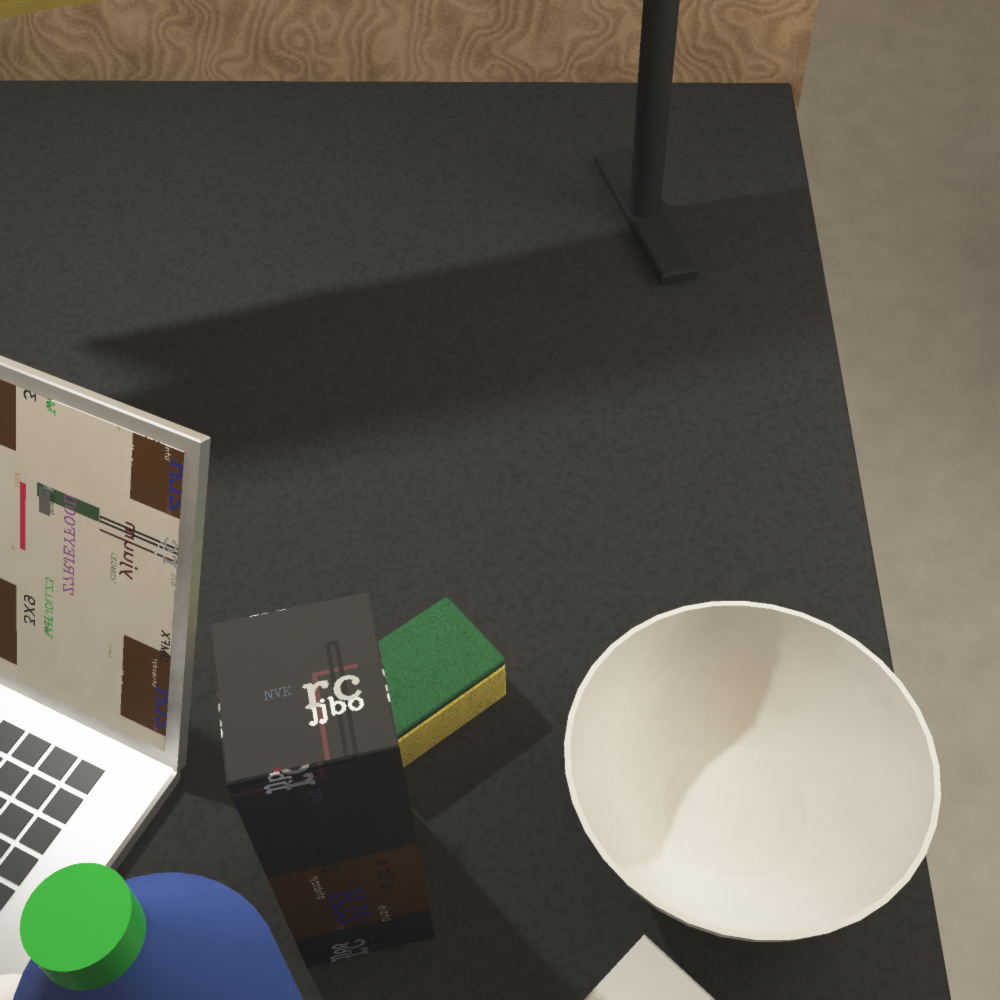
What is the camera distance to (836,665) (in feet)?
2.24

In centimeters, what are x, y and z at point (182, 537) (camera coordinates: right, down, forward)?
(-16.0, 1.9, 62.8)

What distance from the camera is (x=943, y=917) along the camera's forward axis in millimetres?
1503

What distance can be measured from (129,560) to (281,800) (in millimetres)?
209

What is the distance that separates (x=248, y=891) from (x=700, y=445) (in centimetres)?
41.0

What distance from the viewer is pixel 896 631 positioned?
1.76 metres

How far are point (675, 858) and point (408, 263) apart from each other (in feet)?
1.69

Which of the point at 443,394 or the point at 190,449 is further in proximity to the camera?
the point at 443,394

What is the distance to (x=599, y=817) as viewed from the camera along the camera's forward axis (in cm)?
64.5

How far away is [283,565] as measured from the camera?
0.80 m

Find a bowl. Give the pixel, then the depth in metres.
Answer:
[752, 771], 0.693 metres

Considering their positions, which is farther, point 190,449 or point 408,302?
point 408,302

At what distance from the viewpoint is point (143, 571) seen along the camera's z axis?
2.124ft

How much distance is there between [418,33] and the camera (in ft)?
3.58

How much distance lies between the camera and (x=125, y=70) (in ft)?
3.72

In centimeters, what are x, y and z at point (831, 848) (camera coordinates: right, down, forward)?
(17.5, 18.4, 65.9)

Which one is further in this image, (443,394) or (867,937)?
(443,394)

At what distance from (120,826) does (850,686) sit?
40.3 cm
